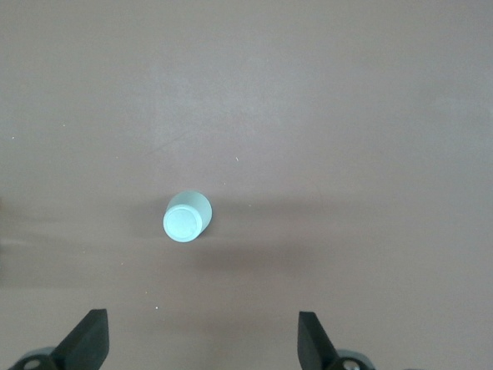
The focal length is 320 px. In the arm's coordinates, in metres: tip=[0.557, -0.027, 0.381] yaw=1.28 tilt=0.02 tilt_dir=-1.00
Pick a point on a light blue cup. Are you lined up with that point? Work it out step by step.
Light blue cup: pixel (188, 215)
Spot straight below the gripper: (223, 207)
Error right in the picture ≈ -0.047 m
Error up in the picture ≈ 0.003 m
Picture right, in the arm's axes = (cos(yaw), sin(yaw)) = (cos(1.28), sin(1.28)) = (0.287, 0.958)
Picture up, in the arm's axes = (-sin(yaw), cos(yaw)) = (-0.958, 0.287)
Move = error right * picture right + error up * picture up = -0.047 * (0.287, 0.958) + 0.003 * (-0.958, 0.287) = (-0.016, -0.044) m
New position = tip + move = (0.557, -0.027) + (-0.016, -0.044) = (0.541, -0.071) m
Length of the move = sqrt((-0.016)^2 + (-0.044)^2) = 0.047 m
Lined up (within 0.02 m)? 0.047 >= 0.02, so no
